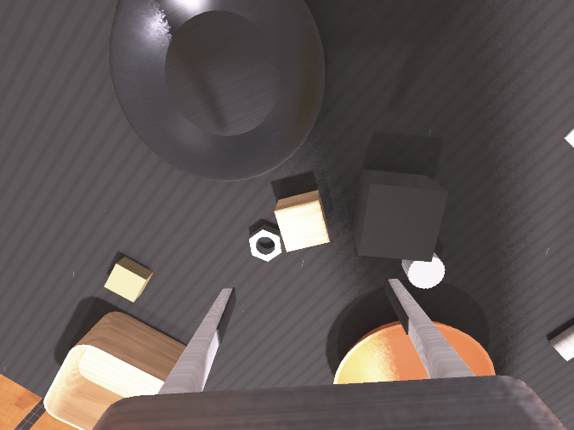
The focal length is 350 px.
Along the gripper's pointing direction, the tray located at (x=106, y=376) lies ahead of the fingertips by 15 centimetres.
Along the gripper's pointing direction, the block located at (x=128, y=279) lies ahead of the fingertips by 13 centimetres.
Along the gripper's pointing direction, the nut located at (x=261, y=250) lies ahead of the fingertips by 14 centimetres.
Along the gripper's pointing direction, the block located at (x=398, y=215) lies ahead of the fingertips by 8 centimetres.
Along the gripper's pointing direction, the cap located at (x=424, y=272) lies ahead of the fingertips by 11 centimetres.
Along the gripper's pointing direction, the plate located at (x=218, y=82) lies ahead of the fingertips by 13 centimetres.
